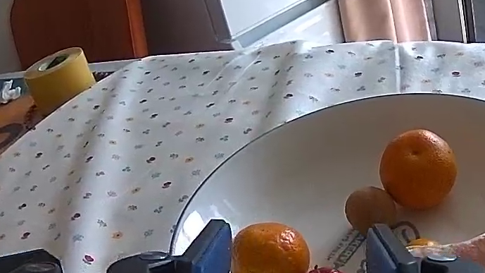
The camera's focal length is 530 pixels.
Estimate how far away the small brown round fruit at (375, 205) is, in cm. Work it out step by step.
Actual span ≈ 2.7 cm
Endpoints: (346, 218), (392, 199)
Span in the image = √((392 - 346)² + (218 - 199)²) = 50 px
Distance from the camera = focal length · actual span / span in the image = 530 · 2.7 / 50 = 28.6 cm
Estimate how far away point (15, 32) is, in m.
1.24
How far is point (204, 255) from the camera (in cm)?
10.8
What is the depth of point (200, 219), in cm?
27.7
